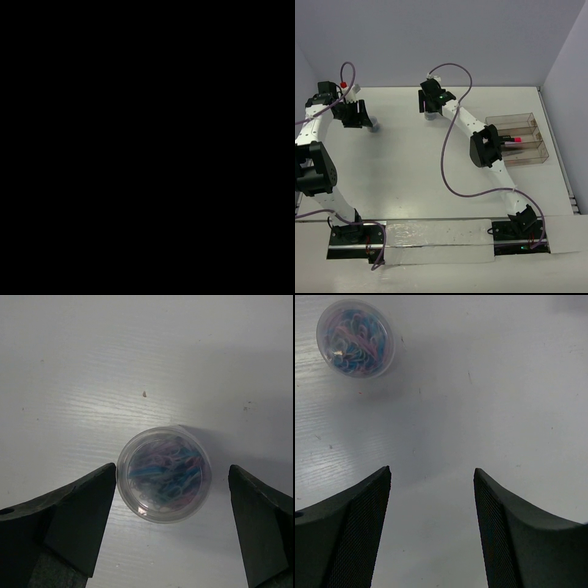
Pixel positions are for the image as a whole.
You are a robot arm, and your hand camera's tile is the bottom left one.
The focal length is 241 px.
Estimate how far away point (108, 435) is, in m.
0.196
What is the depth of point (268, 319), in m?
0.177
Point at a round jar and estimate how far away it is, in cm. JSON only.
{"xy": [164, 474], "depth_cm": 13.6}
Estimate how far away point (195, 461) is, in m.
0.135
